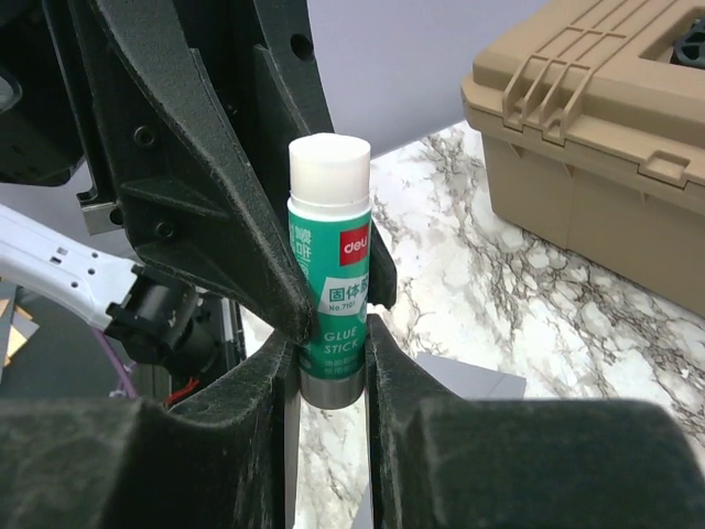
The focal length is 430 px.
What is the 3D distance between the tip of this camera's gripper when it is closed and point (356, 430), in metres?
0.315

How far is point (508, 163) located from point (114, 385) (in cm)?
54.2

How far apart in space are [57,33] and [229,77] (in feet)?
0.156

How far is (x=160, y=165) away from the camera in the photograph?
0.134m

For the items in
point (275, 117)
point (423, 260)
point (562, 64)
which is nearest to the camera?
point (275, 117)

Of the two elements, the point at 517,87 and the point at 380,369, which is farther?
the point at 517,87

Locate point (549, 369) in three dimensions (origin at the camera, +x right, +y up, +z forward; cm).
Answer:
(18.6, -9.8, 41.3)

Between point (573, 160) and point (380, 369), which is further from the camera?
point (573, 160)

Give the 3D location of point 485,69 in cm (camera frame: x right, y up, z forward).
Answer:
(11.7, 17.8, 38.7)

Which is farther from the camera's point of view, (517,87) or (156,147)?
(517,87)

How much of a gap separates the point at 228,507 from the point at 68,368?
0.655m

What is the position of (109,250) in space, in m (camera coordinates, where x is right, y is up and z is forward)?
(-0.408, 0.028, 0.710)

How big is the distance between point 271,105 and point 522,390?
372mm

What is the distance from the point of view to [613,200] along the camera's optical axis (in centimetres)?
37.1

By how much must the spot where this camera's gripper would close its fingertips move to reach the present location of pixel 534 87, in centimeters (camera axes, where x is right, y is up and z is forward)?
(14.9, 16.4, 19.5)

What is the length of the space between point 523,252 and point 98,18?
1.564 feet

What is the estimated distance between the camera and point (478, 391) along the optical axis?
418 millimetres

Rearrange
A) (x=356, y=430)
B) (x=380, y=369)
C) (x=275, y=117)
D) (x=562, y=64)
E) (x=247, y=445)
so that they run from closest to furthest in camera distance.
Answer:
(x=247, y=445) < (x=380, y=369) < (x=275, y=117) < (x=562, y=64) < (x=356, y=430)

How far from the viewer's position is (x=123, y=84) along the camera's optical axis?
0.120 m

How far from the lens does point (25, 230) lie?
1.264 ft

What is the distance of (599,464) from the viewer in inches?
1.22

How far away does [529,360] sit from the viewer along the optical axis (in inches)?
16.69

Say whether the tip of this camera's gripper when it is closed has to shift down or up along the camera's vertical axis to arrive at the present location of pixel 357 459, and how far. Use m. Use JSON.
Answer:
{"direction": "down", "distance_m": 0.164}

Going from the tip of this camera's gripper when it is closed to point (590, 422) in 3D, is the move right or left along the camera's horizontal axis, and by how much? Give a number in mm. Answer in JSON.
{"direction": "right", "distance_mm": 24}

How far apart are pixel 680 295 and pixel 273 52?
43.1 centimetres

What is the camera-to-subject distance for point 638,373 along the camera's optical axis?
0.389 meters

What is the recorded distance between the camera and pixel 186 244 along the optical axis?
0.140 m
